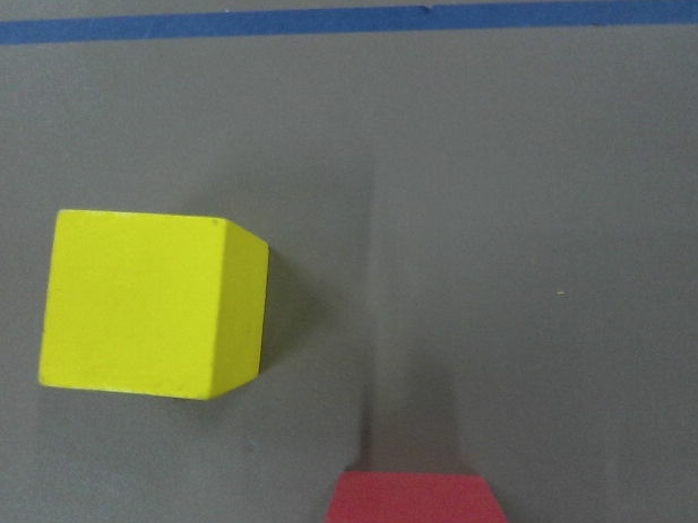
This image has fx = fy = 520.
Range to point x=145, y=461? 193 mm.
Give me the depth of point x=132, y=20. 210 mm.
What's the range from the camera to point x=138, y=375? 142 mm.
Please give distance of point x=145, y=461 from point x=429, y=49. 186 mm.
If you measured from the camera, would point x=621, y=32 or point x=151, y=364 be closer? Point x=151, y=364.
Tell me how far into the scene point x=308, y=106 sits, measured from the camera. 200 mm.
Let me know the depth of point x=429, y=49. 198 mm.
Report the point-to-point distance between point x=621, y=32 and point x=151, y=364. 196 mm.
